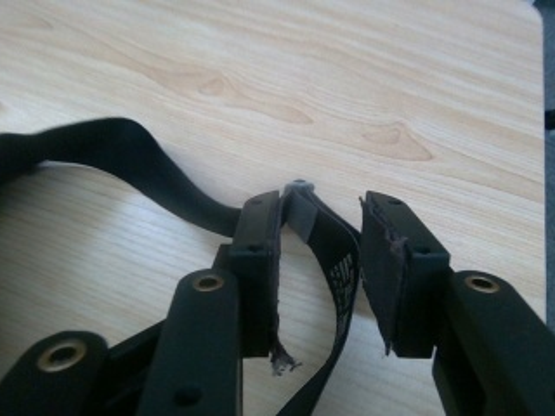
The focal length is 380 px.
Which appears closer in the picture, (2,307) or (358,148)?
(2,307)

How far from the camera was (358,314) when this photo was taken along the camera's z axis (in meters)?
0.156

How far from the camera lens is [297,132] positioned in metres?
0.199

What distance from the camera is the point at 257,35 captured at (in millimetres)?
233

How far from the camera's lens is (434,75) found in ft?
0.761

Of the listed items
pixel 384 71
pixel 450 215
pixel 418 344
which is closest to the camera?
pixel 418 344

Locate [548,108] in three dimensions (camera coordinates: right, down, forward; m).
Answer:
(0.835, -0.307, 1.136)

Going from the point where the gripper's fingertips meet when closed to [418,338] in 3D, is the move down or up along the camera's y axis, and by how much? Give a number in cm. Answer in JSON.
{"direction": "down", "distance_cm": 2.1}

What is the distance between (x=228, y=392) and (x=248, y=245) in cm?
3.4

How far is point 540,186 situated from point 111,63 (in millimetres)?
243

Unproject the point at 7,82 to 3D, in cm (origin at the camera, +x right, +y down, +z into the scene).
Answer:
(-14.0, -6.5, 19.6)

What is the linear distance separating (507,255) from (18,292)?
0.212 meters

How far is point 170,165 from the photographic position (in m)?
0.169

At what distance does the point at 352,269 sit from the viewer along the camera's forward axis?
0.416 ft

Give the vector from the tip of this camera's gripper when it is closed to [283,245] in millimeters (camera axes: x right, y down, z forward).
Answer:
(-8, 10, 55)

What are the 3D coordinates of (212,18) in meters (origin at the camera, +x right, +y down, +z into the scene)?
(-0.041, -0.120, 0.237)

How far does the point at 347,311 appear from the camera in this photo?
0.143 meters

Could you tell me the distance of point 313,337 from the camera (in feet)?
0.495

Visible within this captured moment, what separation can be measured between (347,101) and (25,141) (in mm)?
161

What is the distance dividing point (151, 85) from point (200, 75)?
2.7 centimetres

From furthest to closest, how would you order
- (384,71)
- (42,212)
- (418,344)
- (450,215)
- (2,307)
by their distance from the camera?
(384,71) → (450,215) → (42,212) → (2,307) → (418,344)

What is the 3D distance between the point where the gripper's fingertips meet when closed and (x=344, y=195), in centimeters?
7.6

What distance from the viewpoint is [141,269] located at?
0.156 metres

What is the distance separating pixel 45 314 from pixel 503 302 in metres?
0.152

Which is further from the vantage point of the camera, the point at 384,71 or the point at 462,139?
the point at 384,71

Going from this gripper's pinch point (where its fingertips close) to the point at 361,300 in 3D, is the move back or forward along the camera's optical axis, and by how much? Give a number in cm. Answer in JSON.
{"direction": "forward", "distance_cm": 4.7}

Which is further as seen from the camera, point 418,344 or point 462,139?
point 462,139
